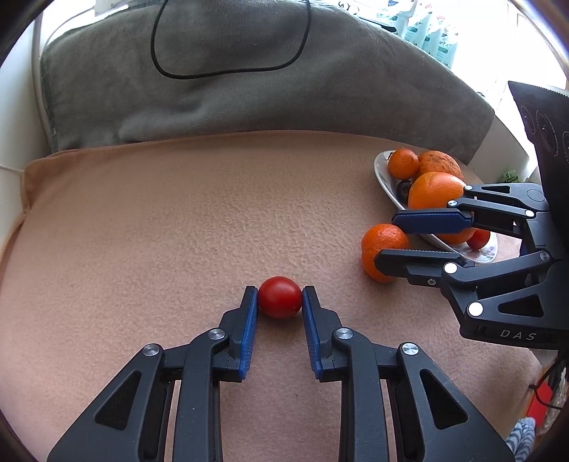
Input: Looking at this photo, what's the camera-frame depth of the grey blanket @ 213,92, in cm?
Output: Close to 19 cm.
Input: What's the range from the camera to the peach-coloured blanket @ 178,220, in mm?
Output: 156 mm.
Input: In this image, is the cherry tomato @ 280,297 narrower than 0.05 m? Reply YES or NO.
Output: YES
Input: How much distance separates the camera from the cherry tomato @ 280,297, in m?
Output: That's 0.11 m.
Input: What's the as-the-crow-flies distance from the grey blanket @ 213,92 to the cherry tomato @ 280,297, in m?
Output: Roughly 0.21 m.
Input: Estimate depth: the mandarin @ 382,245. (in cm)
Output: 13 cm.
